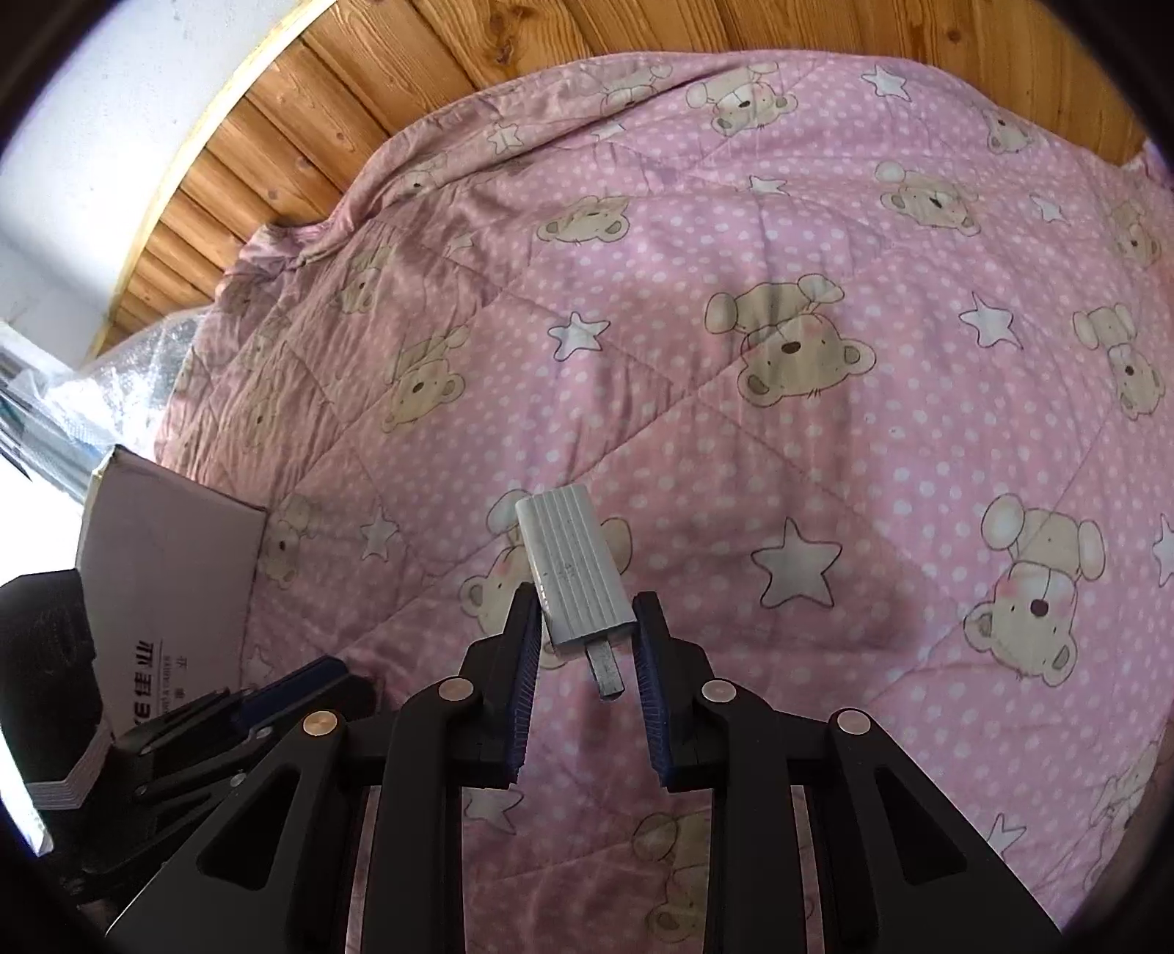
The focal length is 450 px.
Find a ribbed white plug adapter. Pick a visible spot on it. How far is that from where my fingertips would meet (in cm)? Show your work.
Where the fingertips would meet: at (584, 611), depth ~ 12.9 cm
Ribbed white plug adapter: at (576, 574), depth ~ 11.3 cm
Forward = object depth - fingertip depth = 11.3 - 12.9 = -1.6 cm
Right of the fingertips ~ -0.2 cm
Down from the fingertips ~ -1.4 cm
Distance = sqrt(forward**2 + right**2 + down**2) = sqrt((-1.6)**2 + (-0.2)**2 + (-1.4)**2) = 2.1 cm
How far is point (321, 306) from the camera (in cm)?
28.8
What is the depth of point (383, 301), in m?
0.26
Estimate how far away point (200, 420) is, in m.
0.35
